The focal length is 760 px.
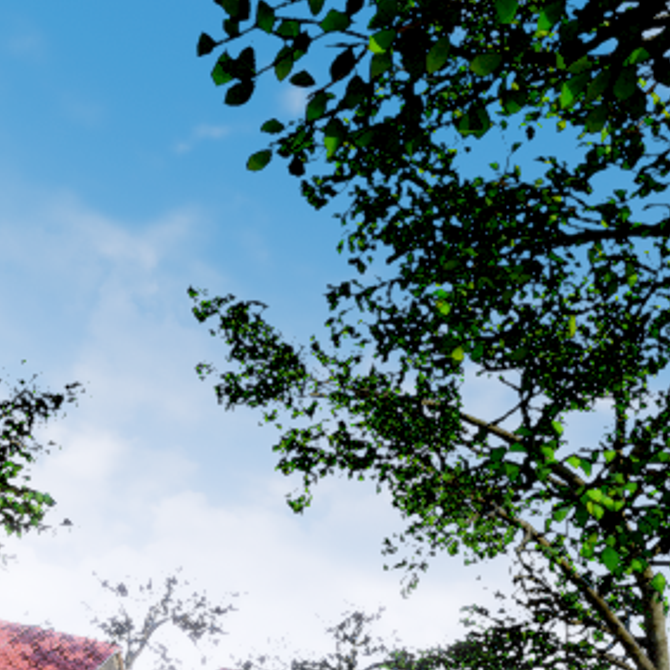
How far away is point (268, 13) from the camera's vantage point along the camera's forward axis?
268cm

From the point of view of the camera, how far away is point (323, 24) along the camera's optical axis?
97.0 inches

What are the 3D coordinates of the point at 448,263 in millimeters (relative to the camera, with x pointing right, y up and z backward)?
(672, 458, -5386)

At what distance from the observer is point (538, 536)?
94.6ft

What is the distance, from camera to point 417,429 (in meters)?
27.3

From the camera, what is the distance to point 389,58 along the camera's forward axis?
2.75 metres

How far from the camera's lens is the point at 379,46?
2.42 m

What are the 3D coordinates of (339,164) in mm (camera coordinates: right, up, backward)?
(-72, 1922, -8981)

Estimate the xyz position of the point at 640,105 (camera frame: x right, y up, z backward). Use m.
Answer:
(0.96, 0.75, -2.87)

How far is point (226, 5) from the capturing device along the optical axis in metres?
2.58

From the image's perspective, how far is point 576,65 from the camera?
9.98 ft

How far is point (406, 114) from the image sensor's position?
9.39 feet
